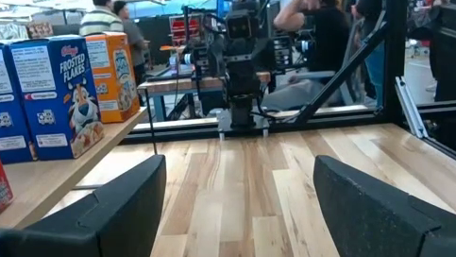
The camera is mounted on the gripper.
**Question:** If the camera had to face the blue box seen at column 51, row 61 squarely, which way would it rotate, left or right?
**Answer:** left

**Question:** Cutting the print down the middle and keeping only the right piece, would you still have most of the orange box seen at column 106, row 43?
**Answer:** no

